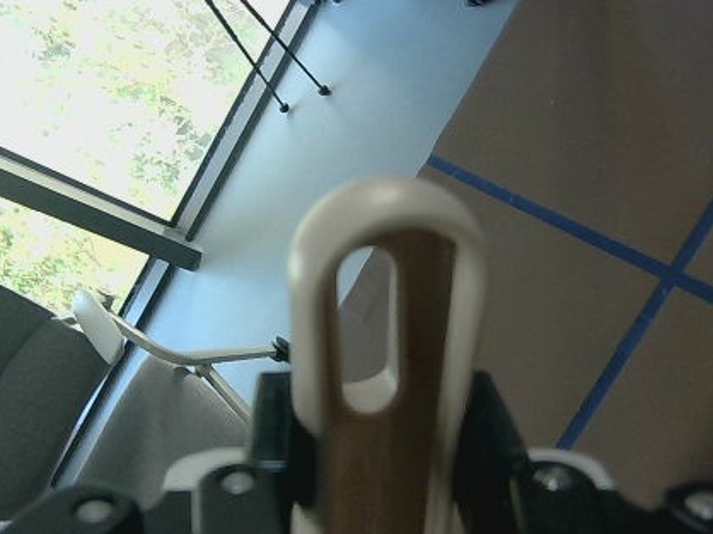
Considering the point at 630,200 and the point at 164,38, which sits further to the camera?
the point at 164,38

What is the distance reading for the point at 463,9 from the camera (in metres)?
2.242

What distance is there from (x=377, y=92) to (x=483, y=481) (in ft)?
7.619

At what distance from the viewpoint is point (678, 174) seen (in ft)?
1.858

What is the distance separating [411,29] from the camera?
2361mm

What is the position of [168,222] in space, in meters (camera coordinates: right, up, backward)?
(-0.709, 0.167, -2.930)

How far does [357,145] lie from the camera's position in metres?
2.361

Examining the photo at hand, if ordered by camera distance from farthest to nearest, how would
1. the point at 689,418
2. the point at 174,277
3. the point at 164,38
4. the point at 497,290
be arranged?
the point at 174,277, the point at 164,38, the point at 497,290, the point at 689,418

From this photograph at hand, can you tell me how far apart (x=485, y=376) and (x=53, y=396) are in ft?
4.559

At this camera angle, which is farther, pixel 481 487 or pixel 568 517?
pixel 481 487

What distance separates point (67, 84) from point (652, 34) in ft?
7.303

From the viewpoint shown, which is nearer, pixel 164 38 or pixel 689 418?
pixel 689 418

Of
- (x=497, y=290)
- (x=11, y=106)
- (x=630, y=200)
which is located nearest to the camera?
(x=630, y=200)

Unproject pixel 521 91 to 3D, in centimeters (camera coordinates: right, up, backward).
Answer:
(14.2, 15.2, -68.6)

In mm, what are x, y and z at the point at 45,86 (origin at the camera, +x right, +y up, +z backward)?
(-987, 573, -2436)

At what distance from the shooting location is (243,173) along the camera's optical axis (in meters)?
2.739

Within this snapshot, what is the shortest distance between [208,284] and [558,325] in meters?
2.172

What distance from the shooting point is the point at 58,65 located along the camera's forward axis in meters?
2.431

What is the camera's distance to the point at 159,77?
264.1cm

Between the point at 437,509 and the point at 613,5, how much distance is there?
59.9 cm

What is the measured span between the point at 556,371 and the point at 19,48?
2.244 metres

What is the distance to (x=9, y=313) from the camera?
1398 millimetres

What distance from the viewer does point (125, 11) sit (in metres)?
2.471
